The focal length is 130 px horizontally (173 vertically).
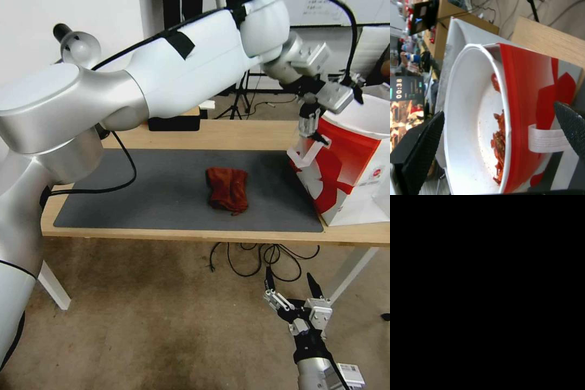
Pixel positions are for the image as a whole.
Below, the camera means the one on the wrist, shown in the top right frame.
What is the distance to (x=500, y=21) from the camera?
1.796 meters

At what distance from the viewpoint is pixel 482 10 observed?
6.721ft

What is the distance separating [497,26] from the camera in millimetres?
1821

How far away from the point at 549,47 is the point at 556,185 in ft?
1.136

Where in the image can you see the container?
(465, 151)

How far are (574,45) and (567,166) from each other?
278 mm

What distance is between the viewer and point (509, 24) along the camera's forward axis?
1669 millimetres

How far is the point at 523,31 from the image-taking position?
53.9 centimetres

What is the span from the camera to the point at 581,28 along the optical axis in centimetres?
101.6

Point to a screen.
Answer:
(401, 113)

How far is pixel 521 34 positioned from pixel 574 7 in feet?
2.726

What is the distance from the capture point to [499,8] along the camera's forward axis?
1.822 metres

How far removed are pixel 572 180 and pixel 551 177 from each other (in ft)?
0.215

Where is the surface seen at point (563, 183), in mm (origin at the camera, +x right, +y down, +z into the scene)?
(238, 203, 409)

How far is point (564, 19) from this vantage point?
1.109 meters

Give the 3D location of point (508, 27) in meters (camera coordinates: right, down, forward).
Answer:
(0.270, -0.671, 1.683)
